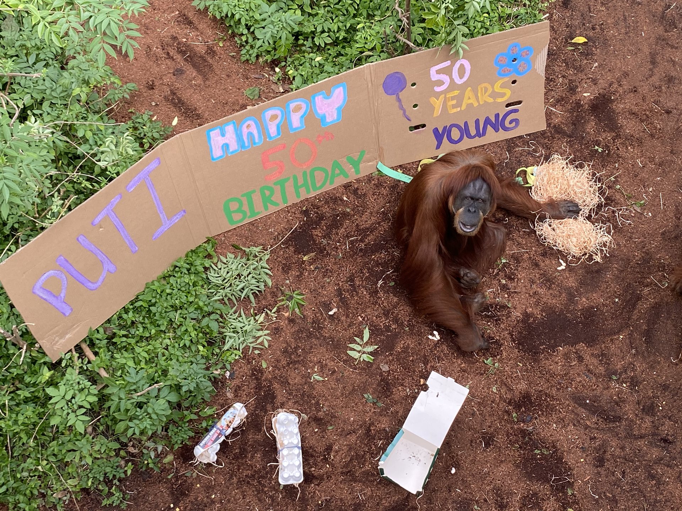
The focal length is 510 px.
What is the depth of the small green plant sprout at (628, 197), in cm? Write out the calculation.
Endpoints: (615, 186), (646, 202)
Physical span ≈ 27.1 cm
Apparent span = √((646 − 615)² + (202 − 186)²) = 35 px
Distance from the camera = focal length × physical span / apparent span = 510 × 27.1 / 35 = 394.9 cm
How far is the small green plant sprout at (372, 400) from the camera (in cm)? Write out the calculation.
Endpoints: (363, 394), (380, 407)
Physical span ≈ 13.4 cm
Apparent span = √((380 − 363)² + (407 − 394)²) = 21 px
Distance from the camera = focal length × physical span / apparent span = 510 × 13.4 / 21 = 325.4 cm
